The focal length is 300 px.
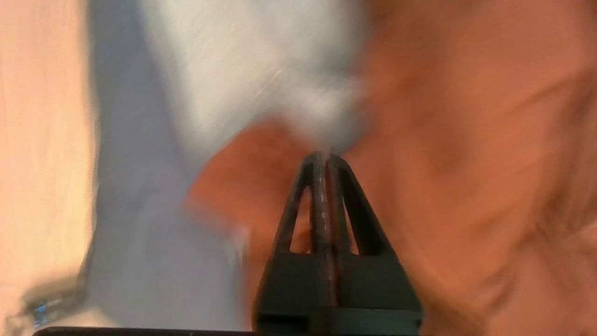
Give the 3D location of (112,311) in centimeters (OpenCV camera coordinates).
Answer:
(-19.1, 14.2, 30.6)

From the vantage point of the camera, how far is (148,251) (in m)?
0.283

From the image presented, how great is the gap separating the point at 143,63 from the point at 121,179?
0.345 ft

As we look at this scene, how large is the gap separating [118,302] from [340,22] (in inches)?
12.94

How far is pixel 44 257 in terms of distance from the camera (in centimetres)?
29.8

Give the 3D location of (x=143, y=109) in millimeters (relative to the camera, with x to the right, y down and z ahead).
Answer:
(-130, -52, 250)

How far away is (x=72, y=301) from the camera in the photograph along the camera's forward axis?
310mm

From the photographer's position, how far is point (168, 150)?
0.257 metres

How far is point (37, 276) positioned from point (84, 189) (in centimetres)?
11.2

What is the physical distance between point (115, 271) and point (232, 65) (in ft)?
0.758

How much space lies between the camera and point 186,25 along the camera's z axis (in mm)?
217

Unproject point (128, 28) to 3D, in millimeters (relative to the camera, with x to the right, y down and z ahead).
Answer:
(-136, -114, 238)

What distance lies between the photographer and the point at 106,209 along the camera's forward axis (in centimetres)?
28.1

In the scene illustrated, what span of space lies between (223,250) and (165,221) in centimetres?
5.9

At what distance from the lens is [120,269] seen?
0.293 meters

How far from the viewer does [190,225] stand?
0.890 feet

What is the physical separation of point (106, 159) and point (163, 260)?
106mm

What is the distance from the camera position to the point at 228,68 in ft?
0.721
